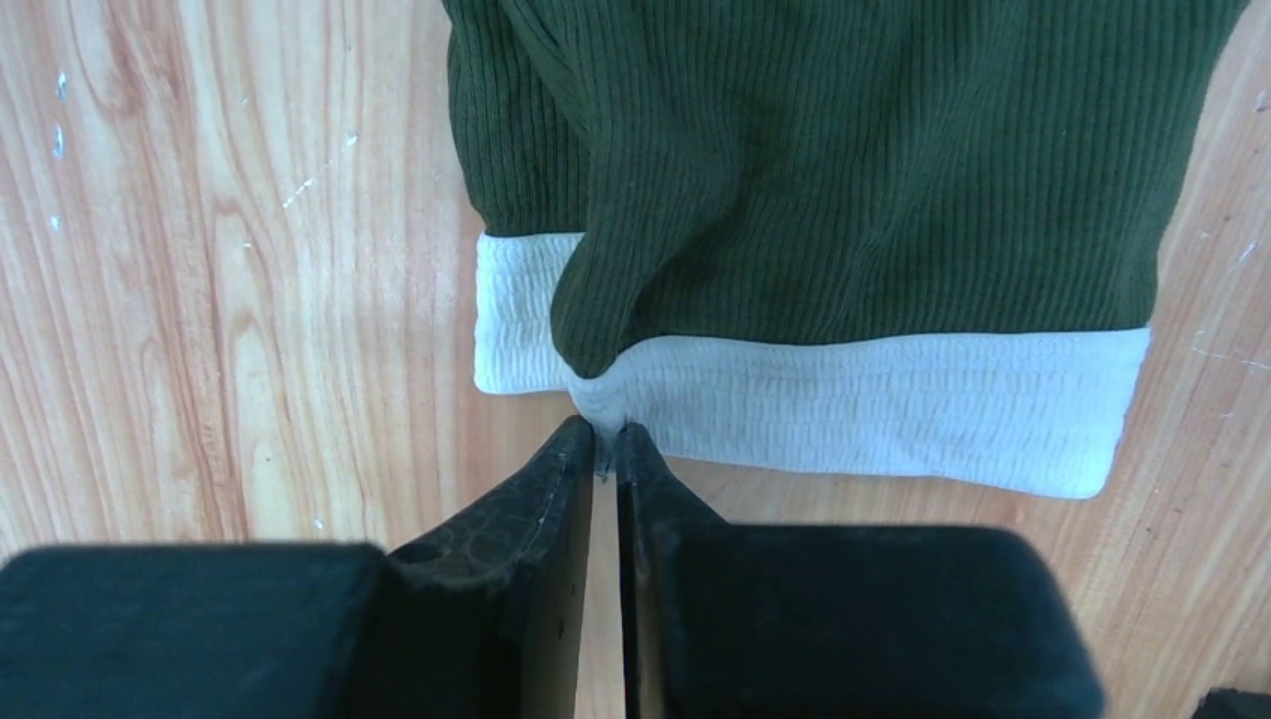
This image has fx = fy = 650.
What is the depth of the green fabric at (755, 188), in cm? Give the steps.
Actual span ≈ 13.3 cm
Edge pixels: (469, 188), (1178, 188)
Span in pixels = 1178 − 469 = 709 px
Distance from the camera = focal length × actual span ÷ span in pixels = 650 × 13.3 ÷ 709 = 12.2 cm
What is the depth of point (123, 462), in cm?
14.9
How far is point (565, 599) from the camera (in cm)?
10.4
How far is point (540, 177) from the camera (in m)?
0.119
